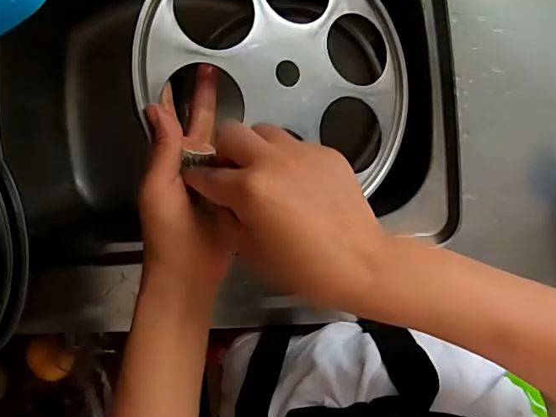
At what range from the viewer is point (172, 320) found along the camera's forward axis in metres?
0.331

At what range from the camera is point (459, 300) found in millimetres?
259

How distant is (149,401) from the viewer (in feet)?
1.062

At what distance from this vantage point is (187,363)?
13.29 inches

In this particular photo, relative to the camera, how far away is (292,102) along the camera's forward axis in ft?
1.320

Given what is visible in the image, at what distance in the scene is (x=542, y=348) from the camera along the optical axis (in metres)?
0.242

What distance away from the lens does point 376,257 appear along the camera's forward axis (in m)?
0.273

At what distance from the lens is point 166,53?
0.347 meters

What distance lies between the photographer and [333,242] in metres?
0.273
